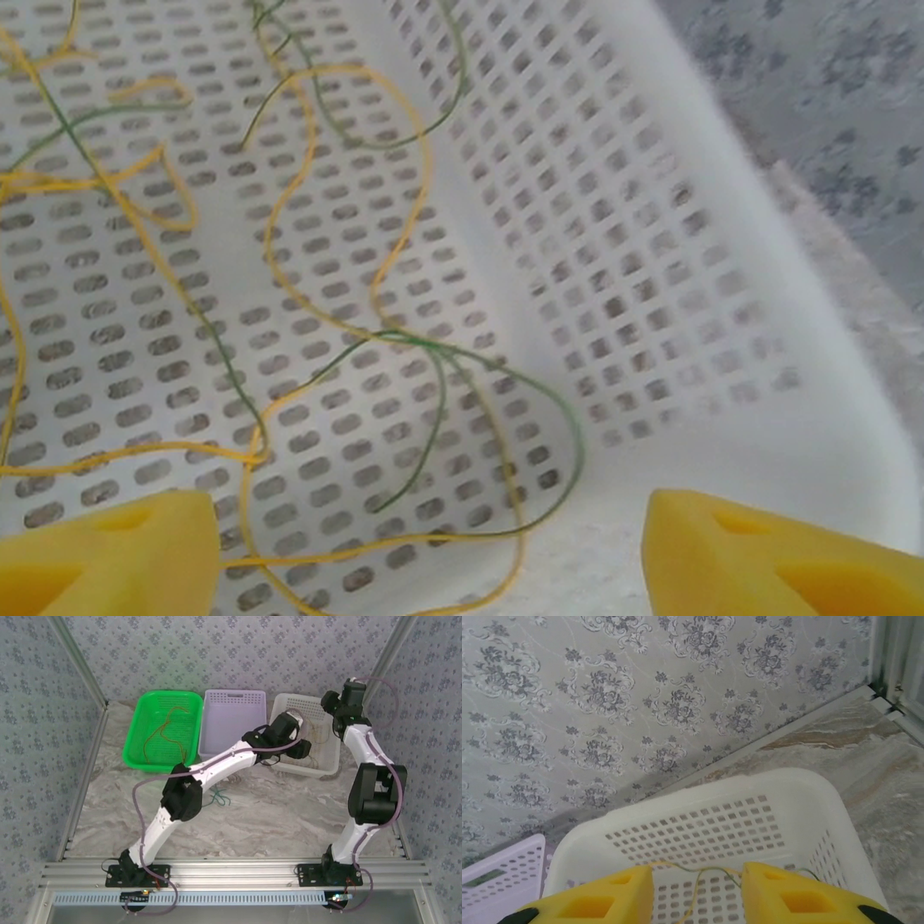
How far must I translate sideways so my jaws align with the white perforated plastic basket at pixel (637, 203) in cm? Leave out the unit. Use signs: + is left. -6.8
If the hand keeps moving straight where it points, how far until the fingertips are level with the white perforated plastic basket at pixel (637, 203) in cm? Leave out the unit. 14.3
